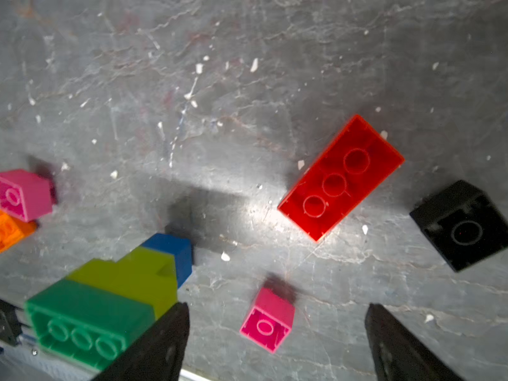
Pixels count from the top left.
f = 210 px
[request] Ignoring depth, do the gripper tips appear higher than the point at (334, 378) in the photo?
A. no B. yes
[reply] B.
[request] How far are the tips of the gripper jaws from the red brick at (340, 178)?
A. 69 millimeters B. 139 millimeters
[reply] A.
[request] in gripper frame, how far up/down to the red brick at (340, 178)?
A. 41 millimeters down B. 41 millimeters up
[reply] B.
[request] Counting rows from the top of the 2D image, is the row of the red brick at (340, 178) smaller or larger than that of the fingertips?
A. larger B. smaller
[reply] B.
